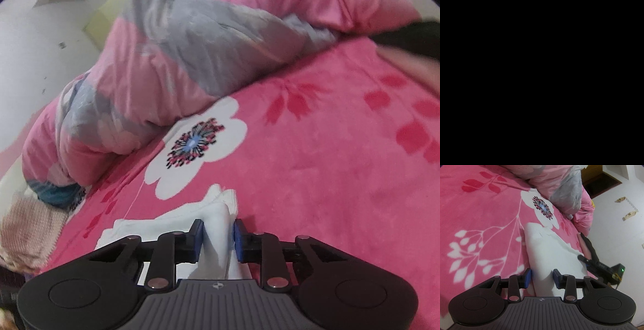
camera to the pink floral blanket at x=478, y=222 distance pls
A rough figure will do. 13 cm
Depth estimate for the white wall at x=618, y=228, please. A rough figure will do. 117 cm
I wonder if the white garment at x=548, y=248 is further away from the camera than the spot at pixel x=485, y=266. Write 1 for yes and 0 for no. 1
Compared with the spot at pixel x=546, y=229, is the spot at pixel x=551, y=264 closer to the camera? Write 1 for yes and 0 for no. 1
